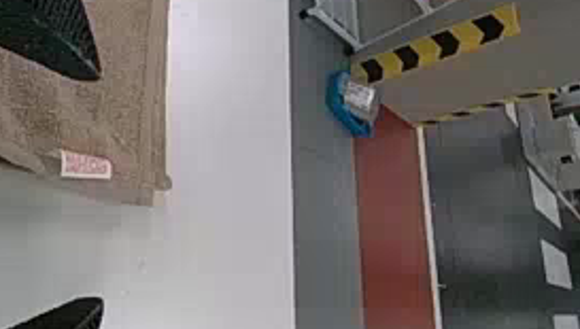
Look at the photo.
Q1. Please tell me the depth of the spot at <487, 298> as seen from the camera. A rough figure will do. Tell me briefly.
A1. From where the picture was taken, the spot at <487, 298> is about 3.6m away.

Q2. The spot at <553, 317> further away than the spot at <476, 270>? Reply YES or NO.
A2. YES

Q3. Quick one: depth of the spot at <156, 236>? A rough figure will do. Tell me briefly.
A3. The distance between the lens and the spot at <156, 236> is 0.3m.

Q4. Distance from camera to the spot at <434, 319>: does it exceed 1m? Reply YES or NO.
A4. YES

Q5. Can you measure the spot at <487, 298> to the spot at <553, 317>? A rough figure will do. Tell me briefly.
A5. Measured in 3D, the distance from the spot at <487, 298> to the spot at <553, 317> is 2.7m.

Q6. Along the viewing direction, how far away is the spot at <411, 185>? A rough figure will do. Tell me briefly.
A6. Along the camera's viewing axis, the spot at <411, 185> is 2.8m out.

